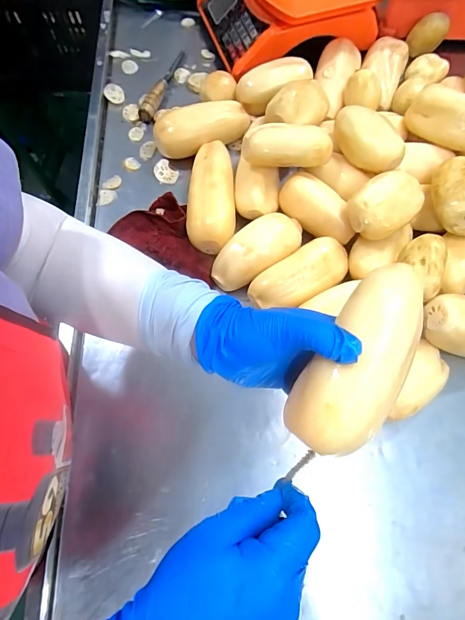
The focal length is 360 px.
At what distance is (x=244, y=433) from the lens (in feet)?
1.582

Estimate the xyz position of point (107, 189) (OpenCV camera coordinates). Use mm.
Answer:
(-214, -205, 625)

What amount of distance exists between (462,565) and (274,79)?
2.594 ft

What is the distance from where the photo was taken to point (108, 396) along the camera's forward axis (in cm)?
50.2

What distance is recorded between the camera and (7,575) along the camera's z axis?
0.674 ft

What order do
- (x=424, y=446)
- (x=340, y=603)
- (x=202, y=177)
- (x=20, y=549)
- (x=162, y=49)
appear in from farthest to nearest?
1. (x=162, y=49)
2. (x=202, y=177)
3. (x=424, y=446)
4. (x=340, y=603)
5. (x=20, y=549)

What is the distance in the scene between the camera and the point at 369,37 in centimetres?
72.2

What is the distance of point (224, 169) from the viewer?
58.3cm

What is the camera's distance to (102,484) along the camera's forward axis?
0.459 metres

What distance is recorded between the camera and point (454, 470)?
46.1cm

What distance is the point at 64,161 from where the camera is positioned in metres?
1.517

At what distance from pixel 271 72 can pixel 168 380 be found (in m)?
0.562

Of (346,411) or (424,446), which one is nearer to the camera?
(346,411)

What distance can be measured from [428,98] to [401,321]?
1.635 ft

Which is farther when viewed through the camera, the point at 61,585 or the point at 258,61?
the point at 258,61

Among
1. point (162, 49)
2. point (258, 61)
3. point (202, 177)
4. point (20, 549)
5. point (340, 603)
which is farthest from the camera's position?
point (162, 49)

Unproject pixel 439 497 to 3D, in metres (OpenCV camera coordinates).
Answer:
(0.273, 0.247, 0.452)

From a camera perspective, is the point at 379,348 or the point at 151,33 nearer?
the point at 379,348

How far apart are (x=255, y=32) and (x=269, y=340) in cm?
68.3

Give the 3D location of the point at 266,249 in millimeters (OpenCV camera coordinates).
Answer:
(51, -88, 525)

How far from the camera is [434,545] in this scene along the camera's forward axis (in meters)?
0.432

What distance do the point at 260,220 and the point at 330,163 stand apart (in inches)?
5.92

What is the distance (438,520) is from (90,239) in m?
0.528
